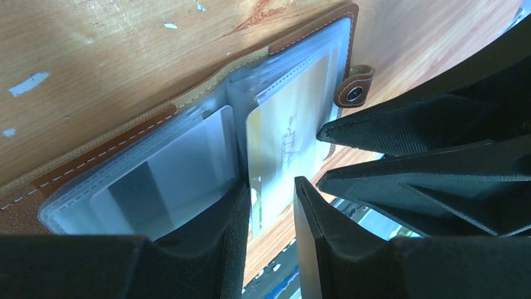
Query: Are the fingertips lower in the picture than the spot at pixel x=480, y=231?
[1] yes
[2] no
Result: 2
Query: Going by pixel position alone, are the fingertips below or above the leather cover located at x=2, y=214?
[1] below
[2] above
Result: 2
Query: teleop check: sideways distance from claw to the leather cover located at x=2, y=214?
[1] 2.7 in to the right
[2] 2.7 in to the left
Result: 2
